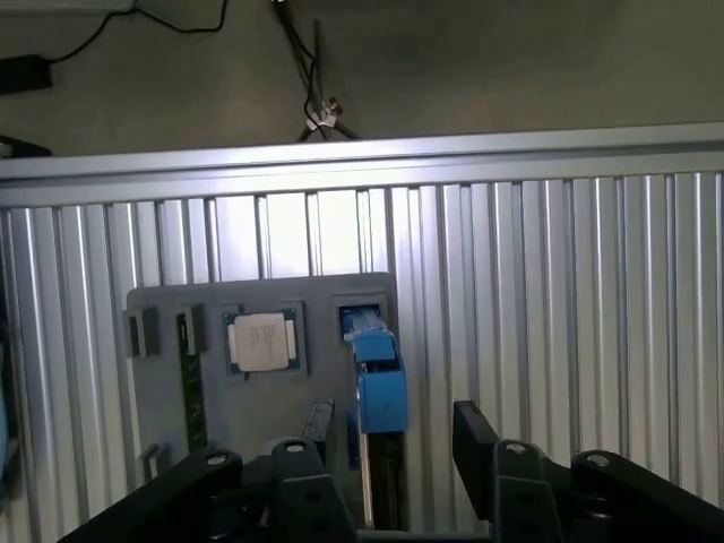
The disk at (380, 378) appears at a camera distance of 18.8 cm.
The segment joining the disk at (380, 378) and pixel (18, 40) has a length of 145.9 cm.
Relative to the camera, pixel (670, 22) sits at a depth of 111.4 cm.
Pixel (266, 343) appears at a camera distance of 32.8 cm.
Straight-line distance, pixel (41, 152) to pixel (641, 263): 135.1 cm.
The camera's distance to pixel (608, 430) comes out to 35.0 cm.
Comparing pixel (41, 152) with pixel (641, 263), the nearer to the camera is pixel (641, 263).
